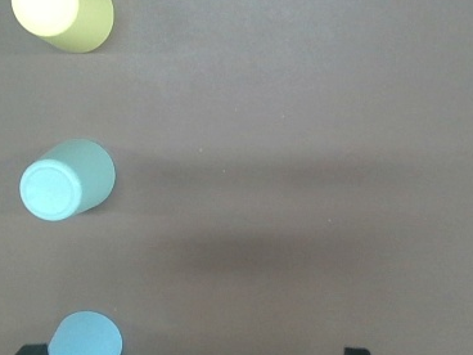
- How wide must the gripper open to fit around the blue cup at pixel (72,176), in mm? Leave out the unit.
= 63
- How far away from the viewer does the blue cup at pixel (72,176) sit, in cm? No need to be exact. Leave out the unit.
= 44
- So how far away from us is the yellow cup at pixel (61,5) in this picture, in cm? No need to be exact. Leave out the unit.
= 40
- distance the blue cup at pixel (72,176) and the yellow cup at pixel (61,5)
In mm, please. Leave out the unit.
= 143
